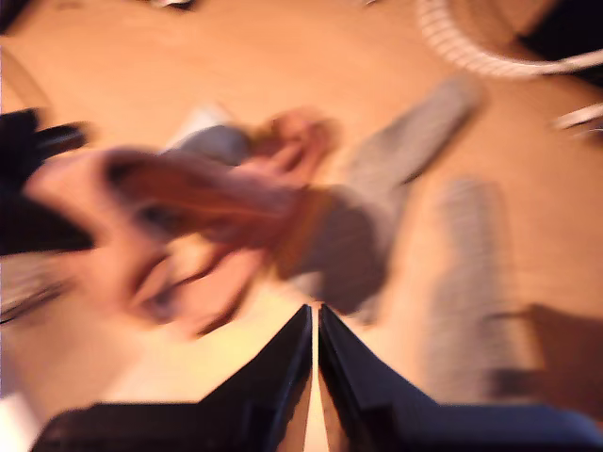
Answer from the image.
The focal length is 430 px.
**Which one is closer up, point x=323, y=85 or point x=561, y=293?**
point x=561, y=293

**Relative to the camera, is point x=248, y=242 nearer than point x=102, y=269? Return a boolean.**
false

**Guess how far point x=317, y=121 is from the lens. In inches, please.**
17 inches

**Let me know the depth of point x=234, y=340. In inches, please.**
16 inches

**Measure how far point x=561, y=293 and point x=317, y=121 are from each other. In inches, please.**
10 inches

**I'd like the distance from the camera to point x=504, y=143. In inches, please.**
15 inches

**Estimate how far point x=504, y=143 lies from point x=323, y=85 in the physical scene. In inches, please.**
7 inches

